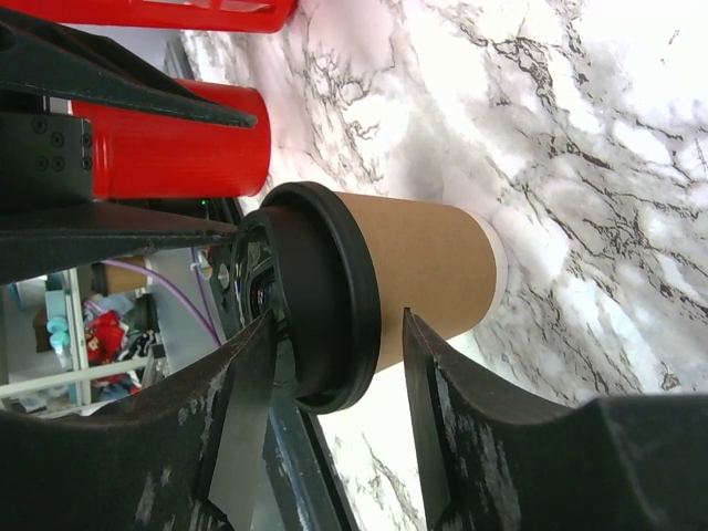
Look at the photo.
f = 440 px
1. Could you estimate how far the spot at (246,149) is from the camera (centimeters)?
38.5 centimeters.
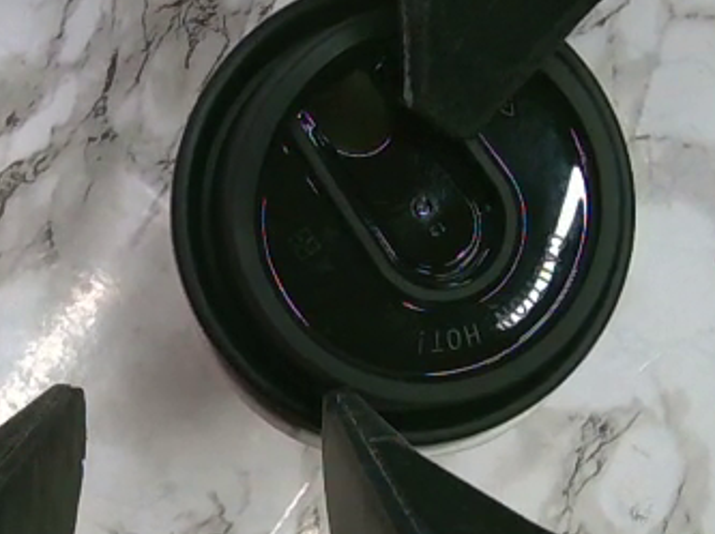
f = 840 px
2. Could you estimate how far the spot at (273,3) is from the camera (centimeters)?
25.9 centimeters.
